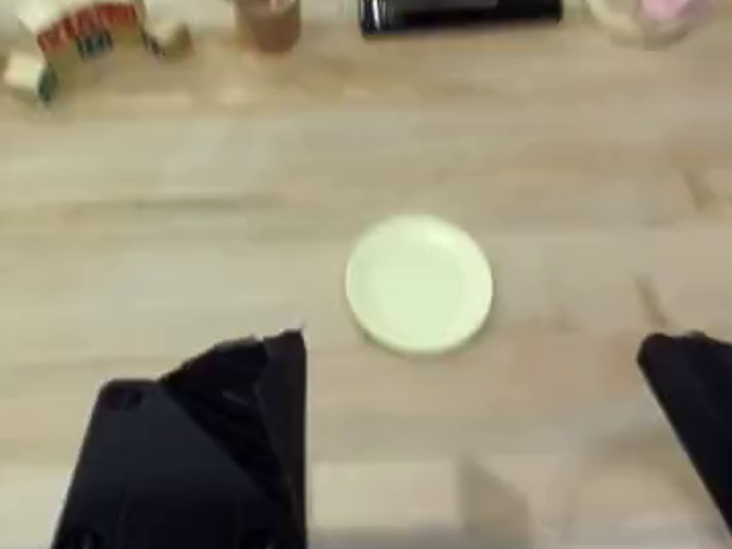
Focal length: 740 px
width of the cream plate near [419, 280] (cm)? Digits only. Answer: 11.5
